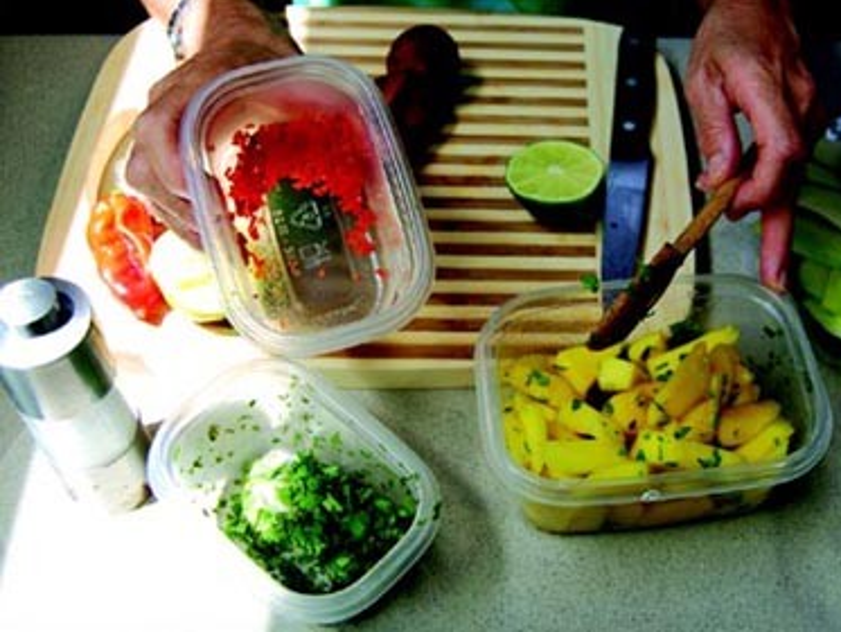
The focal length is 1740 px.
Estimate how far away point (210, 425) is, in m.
0.895
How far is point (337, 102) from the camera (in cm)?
95.3
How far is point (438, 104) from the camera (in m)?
1.046
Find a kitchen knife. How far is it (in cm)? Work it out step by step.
Position in the image: (630, 156)
Edges: (618, 278), (639, 32)
Span in pixels = sqrt((639 - 618)^2 + (278 - 32)^2) = 247 px
Physical span ≈ 14.7 cm
Distance from the camera = focal length * physical span / span in pixels = 1740 * 14.7 / 247 = 103.6 cm
